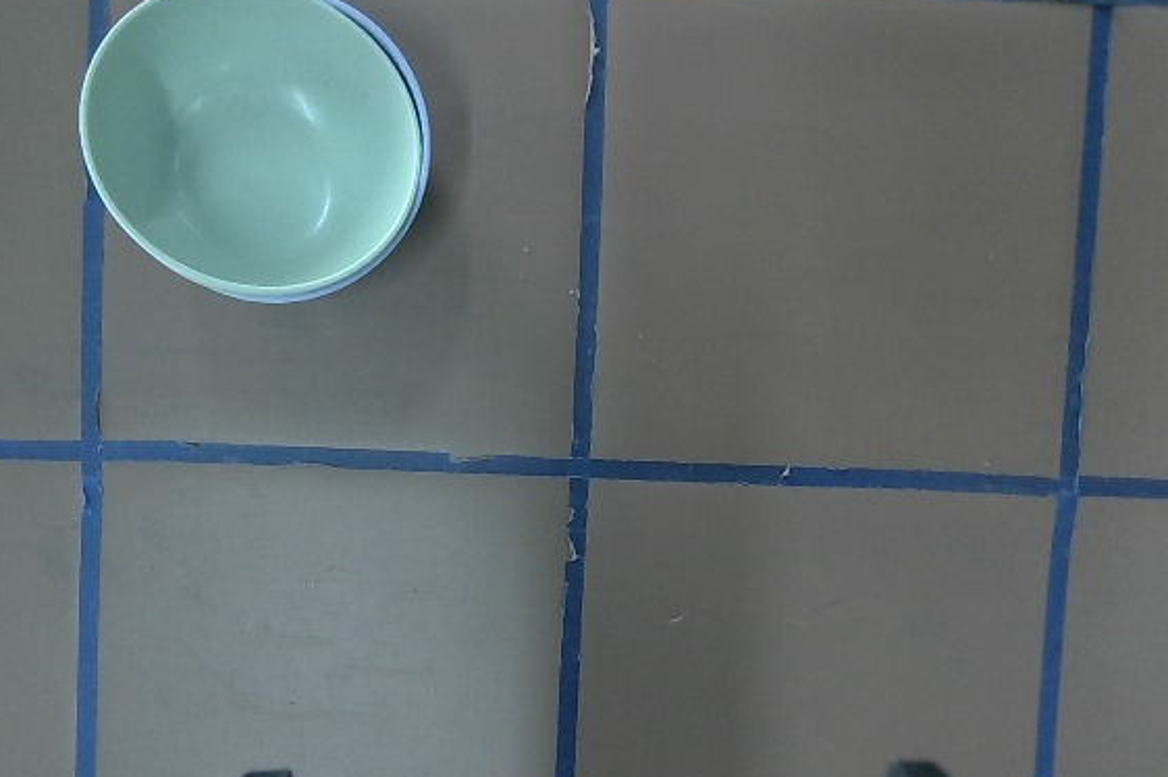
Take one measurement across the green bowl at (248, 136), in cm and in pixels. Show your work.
Real size ~ 14.4 cm
Edge pixels: (82, 140), (429, 140)
Size in pixels = 429 - 82 = 347 px
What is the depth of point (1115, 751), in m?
0.482
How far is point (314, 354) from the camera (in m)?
0.474
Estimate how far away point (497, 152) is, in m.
0.468
